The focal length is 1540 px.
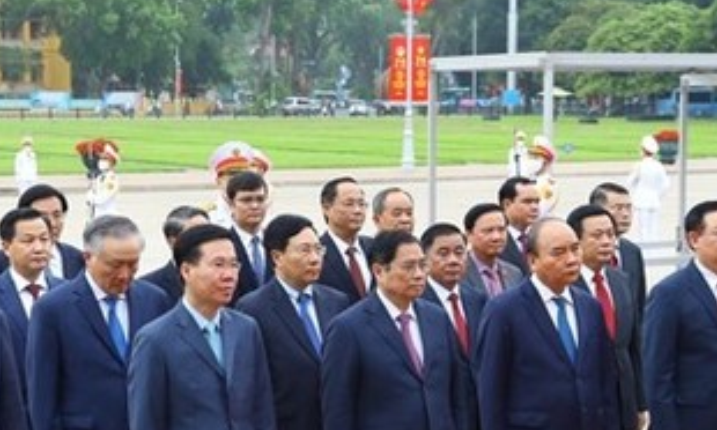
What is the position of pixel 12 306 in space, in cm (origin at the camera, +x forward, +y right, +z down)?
(594, -135, 36)

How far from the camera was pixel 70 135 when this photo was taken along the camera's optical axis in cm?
5709

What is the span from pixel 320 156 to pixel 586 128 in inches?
808

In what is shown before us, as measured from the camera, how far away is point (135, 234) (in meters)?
5.33

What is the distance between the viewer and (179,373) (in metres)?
4.77

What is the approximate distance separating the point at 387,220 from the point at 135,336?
166cm

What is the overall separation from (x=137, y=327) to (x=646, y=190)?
47.8ft

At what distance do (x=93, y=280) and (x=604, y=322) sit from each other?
1.86 meters

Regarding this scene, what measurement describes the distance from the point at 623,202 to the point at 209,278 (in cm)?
352

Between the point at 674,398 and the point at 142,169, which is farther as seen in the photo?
the point at 142,169

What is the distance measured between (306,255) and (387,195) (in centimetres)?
125

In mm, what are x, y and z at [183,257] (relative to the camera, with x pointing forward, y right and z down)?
(4913, -561, 137)

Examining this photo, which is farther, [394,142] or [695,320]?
[394,142]

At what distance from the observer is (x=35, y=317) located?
5.35m

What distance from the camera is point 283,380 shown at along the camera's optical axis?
5.55 m

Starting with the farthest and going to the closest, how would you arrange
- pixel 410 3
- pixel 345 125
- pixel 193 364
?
pixel 345 125 > pixel 410 3 > pixel 193 364

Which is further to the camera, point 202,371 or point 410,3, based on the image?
point 410,3

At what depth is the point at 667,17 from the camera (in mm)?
75187

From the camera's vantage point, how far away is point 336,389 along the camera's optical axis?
5.11 m

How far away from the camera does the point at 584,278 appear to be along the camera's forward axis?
6101 mm

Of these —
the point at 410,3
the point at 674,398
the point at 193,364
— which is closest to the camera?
the point at 193,364

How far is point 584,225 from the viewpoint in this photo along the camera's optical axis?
20.0ft

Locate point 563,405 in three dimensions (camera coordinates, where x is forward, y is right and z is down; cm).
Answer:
(540, 71, 67)
